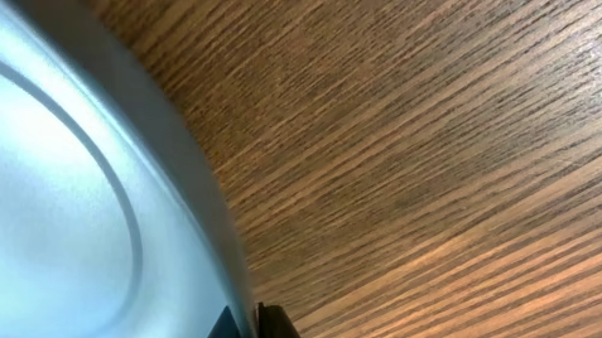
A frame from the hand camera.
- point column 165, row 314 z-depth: 0.123 m
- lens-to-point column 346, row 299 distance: 0.125 m
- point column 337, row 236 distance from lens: 0.114 m
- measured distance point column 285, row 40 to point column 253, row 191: 0.040 m
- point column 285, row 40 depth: 0.089 m
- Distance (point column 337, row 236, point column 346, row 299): 0.024 m
